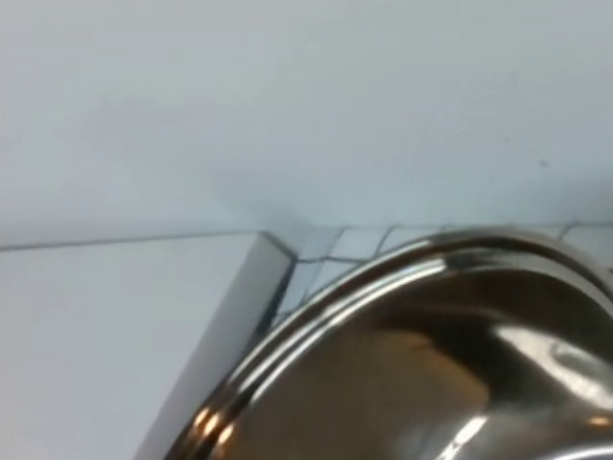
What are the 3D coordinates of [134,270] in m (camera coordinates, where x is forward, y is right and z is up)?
(0.959, -0.140, -0.033)

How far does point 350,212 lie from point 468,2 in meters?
0.260

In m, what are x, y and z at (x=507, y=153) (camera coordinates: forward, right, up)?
(0.566, 0.099, 0.038)

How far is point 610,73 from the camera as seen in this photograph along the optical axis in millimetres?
471

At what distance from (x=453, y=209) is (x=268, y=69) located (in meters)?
0.131

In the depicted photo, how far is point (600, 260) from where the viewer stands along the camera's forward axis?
1.833ft

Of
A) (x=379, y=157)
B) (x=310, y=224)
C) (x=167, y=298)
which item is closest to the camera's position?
(x=379, y=157)

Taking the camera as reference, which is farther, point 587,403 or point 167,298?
point 167,298

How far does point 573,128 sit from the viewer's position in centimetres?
52.0

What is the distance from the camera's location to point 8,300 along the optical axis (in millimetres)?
1111

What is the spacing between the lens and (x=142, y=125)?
2.454 feet

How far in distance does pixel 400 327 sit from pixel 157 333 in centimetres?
43.2

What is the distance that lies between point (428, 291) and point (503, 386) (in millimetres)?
57

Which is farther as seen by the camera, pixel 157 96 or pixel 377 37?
pixel 157 96

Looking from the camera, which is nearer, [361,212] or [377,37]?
[377,37]

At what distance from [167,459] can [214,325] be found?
360 millimetres

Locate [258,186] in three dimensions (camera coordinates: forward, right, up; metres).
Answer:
(0.751, -0.031, 0.028)

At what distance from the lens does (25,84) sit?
0.781m

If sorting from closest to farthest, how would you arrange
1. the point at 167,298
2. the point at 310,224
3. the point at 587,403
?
the point at 587,403 → the point at 310,224 → the point at 167,298

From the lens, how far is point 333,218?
0.742 m

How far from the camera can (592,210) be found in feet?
1.884

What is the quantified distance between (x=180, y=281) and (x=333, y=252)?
0.182m

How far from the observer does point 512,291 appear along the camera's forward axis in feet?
1.368
